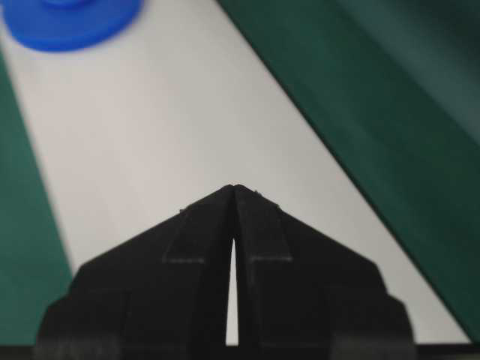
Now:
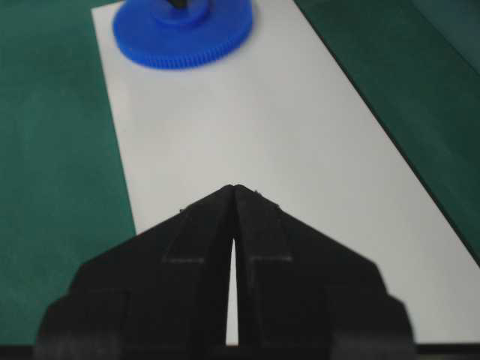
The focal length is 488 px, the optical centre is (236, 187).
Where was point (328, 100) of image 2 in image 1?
[247, 103]
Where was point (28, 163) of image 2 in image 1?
out of view
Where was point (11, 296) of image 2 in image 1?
out of view
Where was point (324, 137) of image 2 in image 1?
[246, 142]
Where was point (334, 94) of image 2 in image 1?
[252, 97]
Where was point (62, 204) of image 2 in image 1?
out of view
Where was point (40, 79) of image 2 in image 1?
out of view
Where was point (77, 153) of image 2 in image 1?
out of view
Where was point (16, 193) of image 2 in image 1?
out of view
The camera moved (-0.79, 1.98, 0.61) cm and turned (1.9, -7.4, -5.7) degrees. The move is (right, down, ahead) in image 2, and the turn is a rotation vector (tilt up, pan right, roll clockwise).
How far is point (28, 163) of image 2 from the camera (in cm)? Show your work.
Match in image 1: out of view, so can't triangulate
Estimated depth: about 43.9 cm
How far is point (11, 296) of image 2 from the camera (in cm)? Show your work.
Match in image 1: out of view, so can't triangulate
Estimated depth: about 36.0 cm
